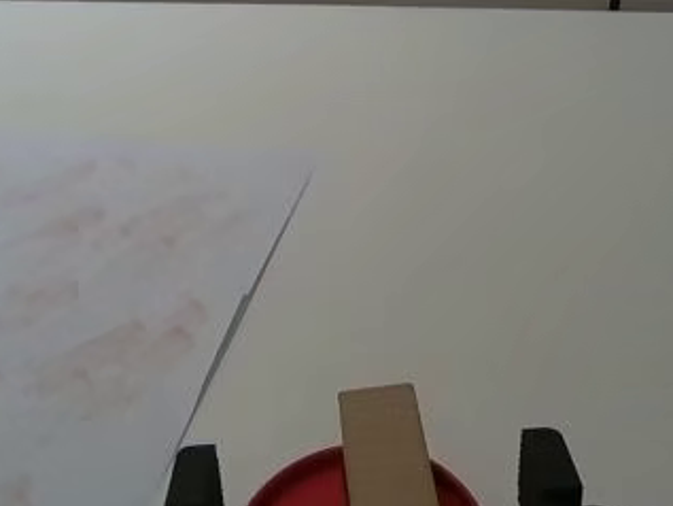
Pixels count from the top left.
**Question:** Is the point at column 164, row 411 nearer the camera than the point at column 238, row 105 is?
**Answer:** Yep.

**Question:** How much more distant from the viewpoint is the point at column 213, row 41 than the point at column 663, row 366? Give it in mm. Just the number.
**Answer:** 169

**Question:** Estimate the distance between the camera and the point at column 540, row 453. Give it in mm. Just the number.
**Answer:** 164

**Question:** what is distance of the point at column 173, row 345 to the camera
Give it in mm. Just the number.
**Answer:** 271

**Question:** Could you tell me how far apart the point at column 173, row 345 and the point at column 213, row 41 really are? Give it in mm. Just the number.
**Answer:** 198

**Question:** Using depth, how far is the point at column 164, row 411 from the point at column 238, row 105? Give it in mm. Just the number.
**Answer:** 164

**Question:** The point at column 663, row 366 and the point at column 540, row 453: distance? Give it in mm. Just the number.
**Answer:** 101

